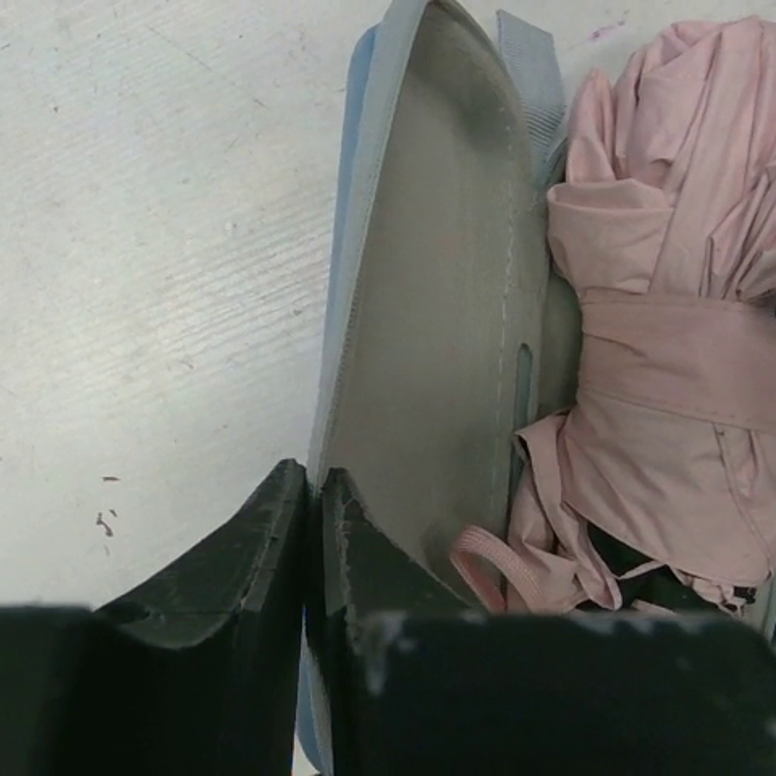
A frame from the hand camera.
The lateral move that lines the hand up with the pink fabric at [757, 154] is 103 mm right.
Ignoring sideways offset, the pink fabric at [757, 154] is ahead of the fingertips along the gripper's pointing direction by 67 mm.
